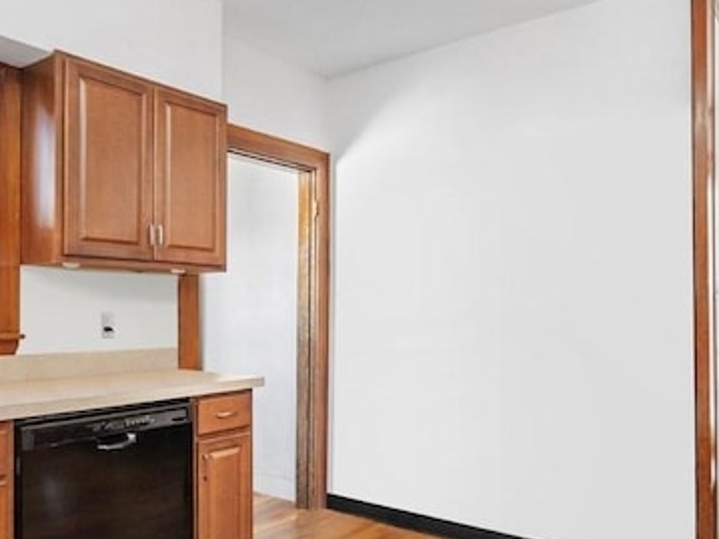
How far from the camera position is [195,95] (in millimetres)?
3031

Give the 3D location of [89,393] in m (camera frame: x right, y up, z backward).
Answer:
(-0.91, -0.42, -2.27)

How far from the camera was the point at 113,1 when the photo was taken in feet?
9.28

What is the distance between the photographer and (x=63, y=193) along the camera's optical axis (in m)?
2.52

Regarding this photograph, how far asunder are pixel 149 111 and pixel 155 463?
142 centimetres

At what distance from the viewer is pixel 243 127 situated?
12.1ft

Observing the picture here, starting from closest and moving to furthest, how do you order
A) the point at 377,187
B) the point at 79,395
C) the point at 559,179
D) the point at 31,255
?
the point at 79,395 < the point at 31,255 < the point at 559,179 < the point at 377,187

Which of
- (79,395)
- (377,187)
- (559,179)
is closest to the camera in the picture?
(79,395)

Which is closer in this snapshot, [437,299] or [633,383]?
[633,383]

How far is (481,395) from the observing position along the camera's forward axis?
3430 mm

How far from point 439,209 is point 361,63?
3.44 feet

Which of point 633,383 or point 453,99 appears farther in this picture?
point 453,99

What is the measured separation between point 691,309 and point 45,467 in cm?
255

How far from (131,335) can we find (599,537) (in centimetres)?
234

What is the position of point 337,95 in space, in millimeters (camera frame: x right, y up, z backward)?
(-129, 1086, -4188)

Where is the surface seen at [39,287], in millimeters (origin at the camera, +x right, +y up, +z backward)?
(-1272, -75, -2708)

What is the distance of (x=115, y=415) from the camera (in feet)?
7.46

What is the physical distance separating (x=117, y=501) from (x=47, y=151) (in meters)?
1.32

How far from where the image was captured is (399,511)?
3.72 meters

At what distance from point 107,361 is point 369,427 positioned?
1.62 m

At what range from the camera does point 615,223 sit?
9.89 feet

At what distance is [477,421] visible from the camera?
344cm

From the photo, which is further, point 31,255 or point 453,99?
point 453,99
